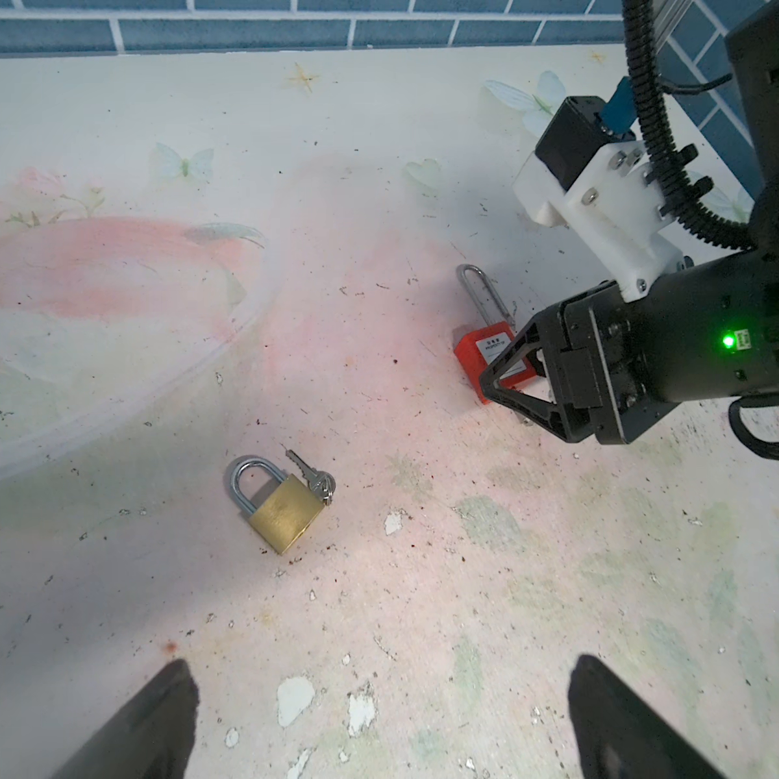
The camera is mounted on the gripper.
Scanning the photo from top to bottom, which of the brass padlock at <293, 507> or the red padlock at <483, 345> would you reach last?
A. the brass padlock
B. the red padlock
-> A
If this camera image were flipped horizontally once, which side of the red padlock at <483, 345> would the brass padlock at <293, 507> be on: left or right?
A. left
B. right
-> B
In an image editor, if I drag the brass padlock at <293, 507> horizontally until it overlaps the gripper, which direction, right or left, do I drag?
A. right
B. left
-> A
